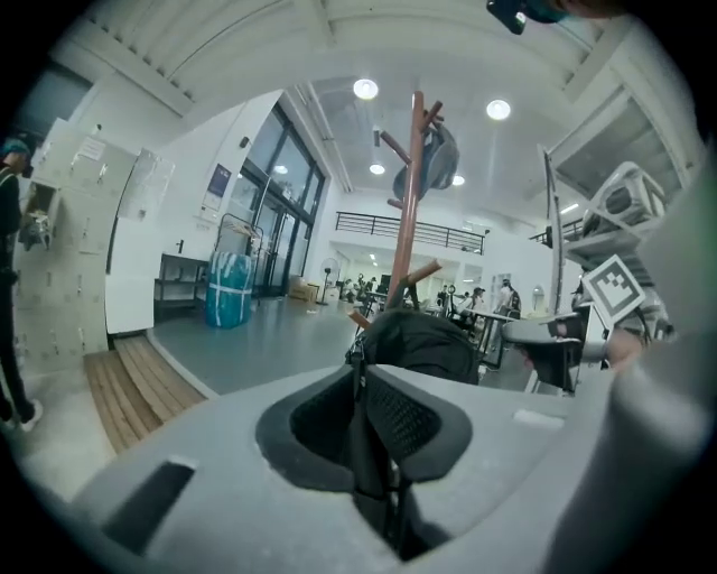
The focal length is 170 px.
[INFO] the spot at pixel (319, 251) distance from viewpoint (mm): 5814
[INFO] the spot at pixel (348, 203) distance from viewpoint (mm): 6482
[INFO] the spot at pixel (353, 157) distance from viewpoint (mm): 4899
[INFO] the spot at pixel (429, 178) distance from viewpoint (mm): 318
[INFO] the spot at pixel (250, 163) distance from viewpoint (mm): 2462
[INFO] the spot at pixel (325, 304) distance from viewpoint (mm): 5010
